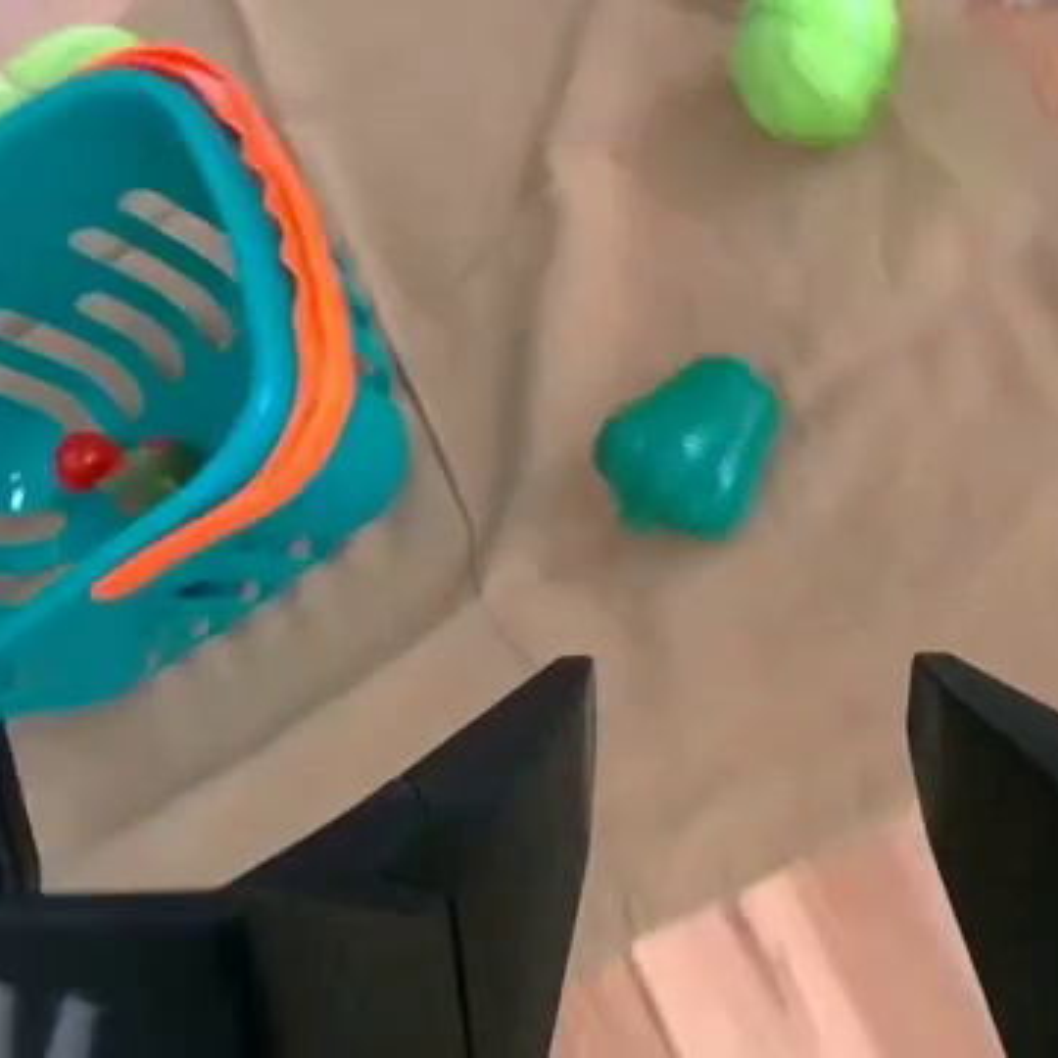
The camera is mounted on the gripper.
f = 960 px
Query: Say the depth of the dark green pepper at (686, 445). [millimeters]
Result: Looks like 261mm.
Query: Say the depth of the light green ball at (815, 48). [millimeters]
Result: Looks like 270mm.
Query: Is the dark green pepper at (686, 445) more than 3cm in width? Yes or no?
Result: yes
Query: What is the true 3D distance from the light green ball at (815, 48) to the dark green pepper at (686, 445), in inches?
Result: I'd say 4.7in.
